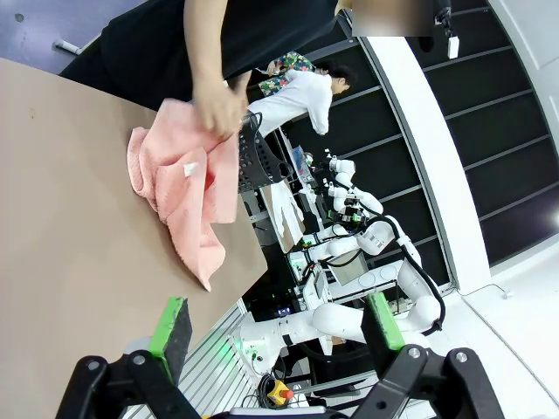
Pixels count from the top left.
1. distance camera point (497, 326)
2756 millimeters
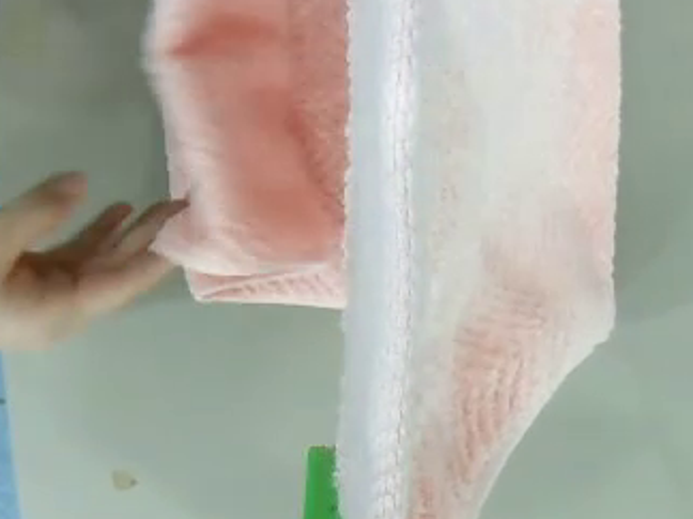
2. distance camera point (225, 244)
420 millimeters
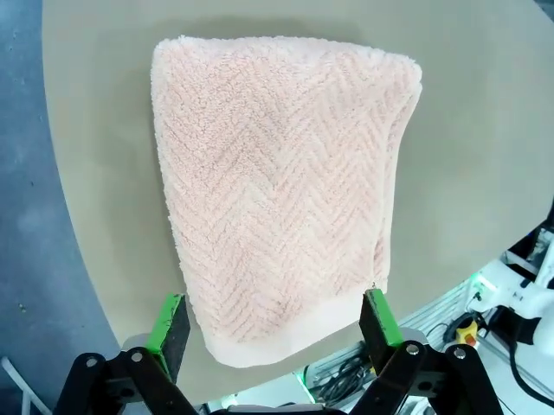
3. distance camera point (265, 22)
215 millimeters
